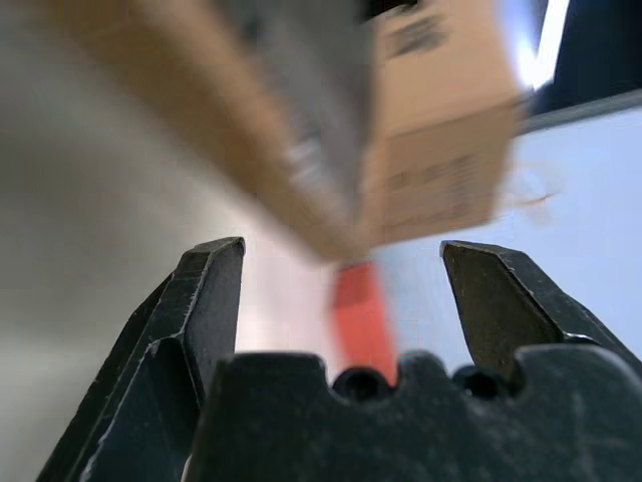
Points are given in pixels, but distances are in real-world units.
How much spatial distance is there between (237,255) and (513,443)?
6.7cm

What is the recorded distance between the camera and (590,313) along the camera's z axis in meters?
0.064

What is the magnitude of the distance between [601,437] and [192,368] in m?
0.056

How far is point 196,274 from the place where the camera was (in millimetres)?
73

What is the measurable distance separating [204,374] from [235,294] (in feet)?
0.090

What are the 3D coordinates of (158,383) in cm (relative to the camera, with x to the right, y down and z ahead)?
(-2.4, 2.2, 6.0)

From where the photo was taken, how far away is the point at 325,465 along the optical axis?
1.65 inches

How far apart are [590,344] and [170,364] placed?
6.5cm

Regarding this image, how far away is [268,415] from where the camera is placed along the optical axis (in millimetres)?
47

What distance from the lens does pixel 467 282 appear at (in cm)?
9.2

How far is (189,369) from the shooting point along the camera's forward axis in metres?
0.063

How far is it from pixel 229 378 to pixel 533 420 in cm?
3.8

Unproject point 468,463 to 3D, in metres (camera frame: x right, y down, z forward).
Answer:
(0.017, 0.024, 0.043)

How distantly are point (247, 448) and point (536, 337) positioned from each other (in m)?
0.050

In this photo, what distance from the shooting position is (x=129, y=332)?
0.062 m

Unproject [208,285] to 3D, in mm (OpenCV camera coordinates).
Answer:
(-20, 8, 72)

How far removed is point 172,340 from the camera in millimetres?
60

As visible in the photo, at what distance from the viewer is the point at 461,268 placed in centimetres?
9.5
